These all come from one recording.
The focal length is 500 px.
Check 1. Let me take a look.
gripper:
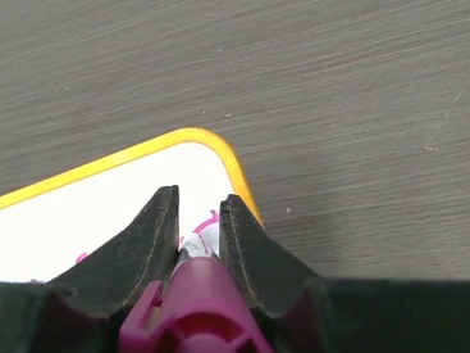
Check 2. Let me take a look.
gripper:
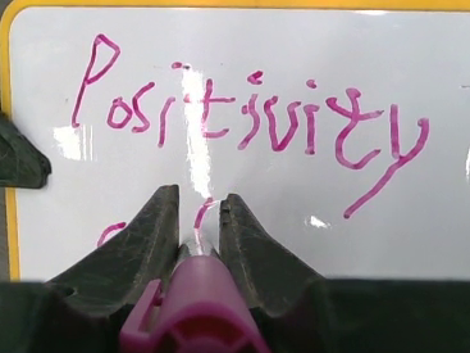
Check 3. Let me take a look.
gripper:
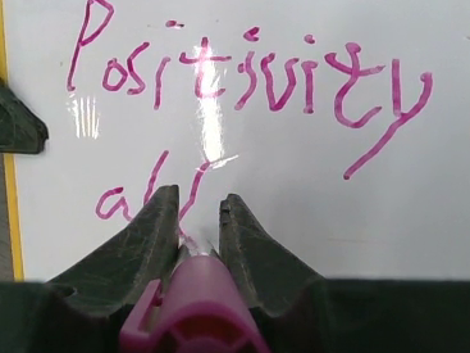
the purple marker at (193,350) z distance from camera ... 6 centimetres.
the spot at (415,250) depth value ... 18 centimetres.
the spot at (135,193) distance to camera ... 22 centimetres.
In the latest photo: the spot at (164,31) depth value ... 19 centimetres.
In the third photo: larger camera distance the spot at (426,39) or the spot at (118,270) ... The spot at (426,39).
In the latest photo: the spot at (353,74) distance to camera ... 17 centimetres.
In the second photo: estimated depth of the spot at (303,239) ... 20 centimetres.
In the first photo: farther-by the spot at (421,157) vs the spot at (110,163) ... 10 centimetres.
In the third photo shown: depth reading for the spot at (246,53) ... 18 centimetres.
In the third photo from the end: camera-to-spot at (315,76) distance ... 36 centimetres.
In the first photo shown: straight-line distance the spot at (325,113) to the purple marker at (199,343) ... 30 centimetres.
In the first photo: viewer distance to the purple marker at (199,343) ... 6 centimetres.
